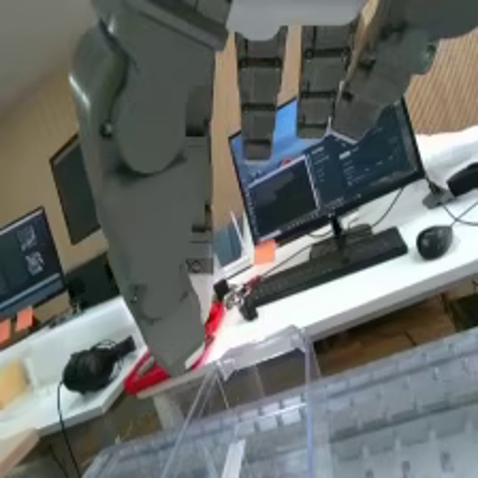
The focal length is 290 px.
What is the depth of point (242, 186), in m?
1.04
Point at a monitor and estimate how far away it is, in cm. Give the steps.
Location: (289, 195)
Opposite edges: (240, 185), (412, 135)
Span in pixels = sqrt((412 - 240)**2 + (185 - 135)**2) = 179 px
Physical span ~ 54.3 cm
Depth = focal length * physical span / span in pixels = 290 * 54.3 / 179 = 88.0 cm
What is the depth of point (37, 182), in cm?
303.1
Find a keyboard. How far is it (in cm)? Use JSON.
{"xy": [374, 250], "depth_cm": 73.7}
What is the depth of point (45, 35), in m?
2.57
